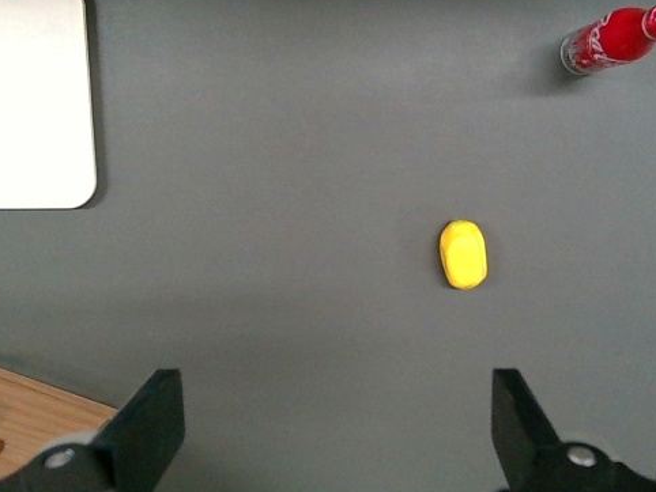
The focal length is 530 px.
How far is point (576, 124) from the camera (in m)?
0.611
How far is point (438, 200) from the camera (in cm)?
62.2
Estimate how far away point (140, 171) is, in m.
0.619
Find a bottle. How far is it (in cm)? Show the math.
Location: (619, 38)
Endpoints: (612, 13), (636, 59)
Apparent span = √((636 − 612)² + (59 − 13)²) = 52 px
Actual span ≈ 4.9 cm
Distance from the camera = focal length × actual span ÷ apparent span = 530 × 4.9 ÷ 52 = 49.9 cm
